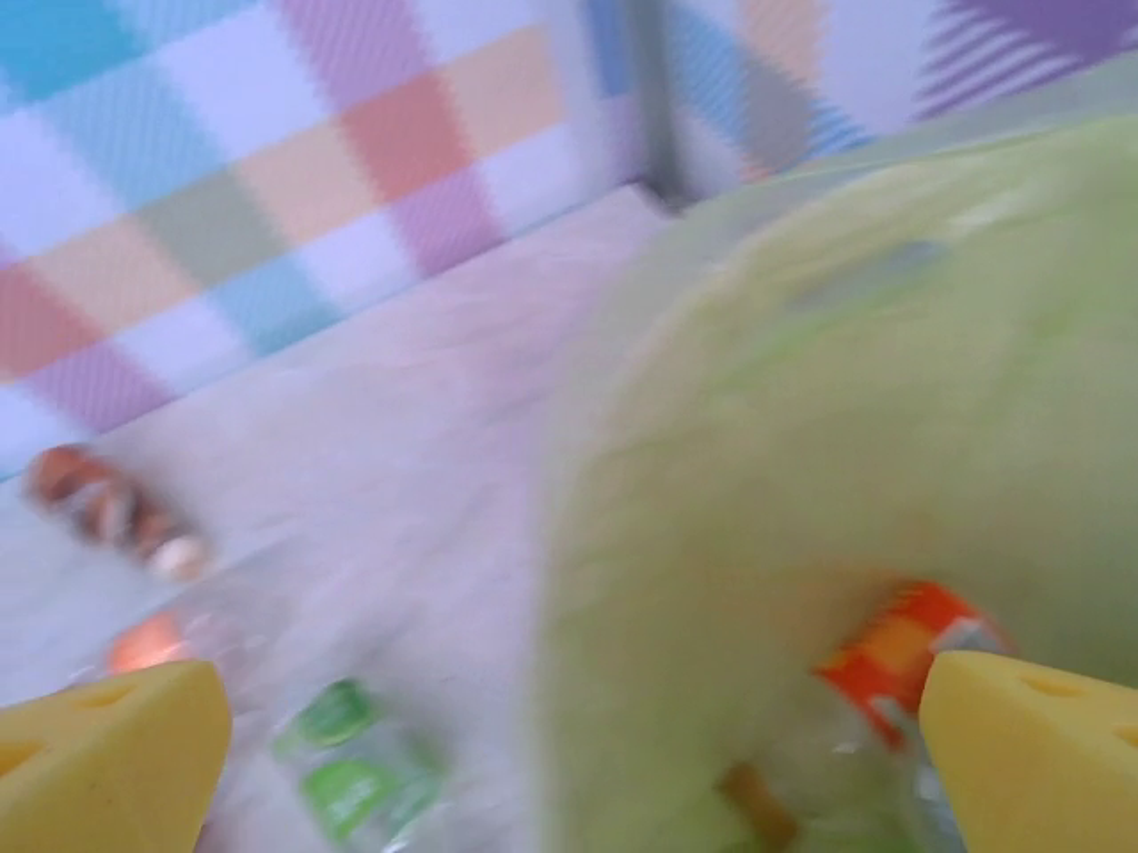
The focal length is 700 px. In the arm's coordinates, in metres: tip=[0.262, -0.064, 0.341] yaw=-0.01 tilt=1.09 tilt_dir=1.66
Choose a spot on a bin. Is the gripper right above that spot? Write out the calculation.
Bin: at (854, 391)
Spot straight below the gripper: below the image
Offset right in the image ~ 0.078 m
Offset up in the image ~ 0.122 m
Image right, in the arm's axes = (cos(yaw), sin(yaw)) = (cos(-0.01), sin(-0.01)) = (1.000, -0.010)
Image up, in the arm's axes = (-sin(yaw), cos(yaw)) = (0.010, 1.000)
Move = offset right * image right + offset up * image up = 0.078 * (1.000, -0.010) + 0.122 * (0.010, 1.000) = (0.079, 0.121) m
Goal = tip + move = (0.262, -0.064) + (0.079, 0.121) = (0.341, 0.057) m
Distance to move = sqrt(0.079**2 + 0.121**2) = 0.145 m
Lined up (within 0.02 m)? 0.145 >= 0.02, so no
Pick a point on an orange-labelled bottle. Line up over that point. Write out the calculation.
Orange-labelled bottle: at (907, 651)
Spot straight below the gripper: below the image
Offset right in the image ~ 0.110 m
Offset up in the image ~ 0.078 m
Image right, in the arm's axes = (cos(yaw), sin(yaw)) = (cos(-0.01), sin(-0.01)) = (1.000, -0.010)
Image up, in the arm's axes = (-sin(yaw), cos(yaw)) = (0.010, 1.000)
Move = offset right * image right + offset up * image up = 0.110 * (1.000, -0.010) + 0.078 * (0.010, 1.000) = (0.111, 0.077) m
Goal = tip + move = (0.262, -0.064) + (0.111, 0.077) = (0.373, 0.013) m
Distance to move = sqrt(0.111**2 + 0.077**2) = 0.135 m
Already lined up (within 0.02 m)? 0.135 >= 0.02, so no
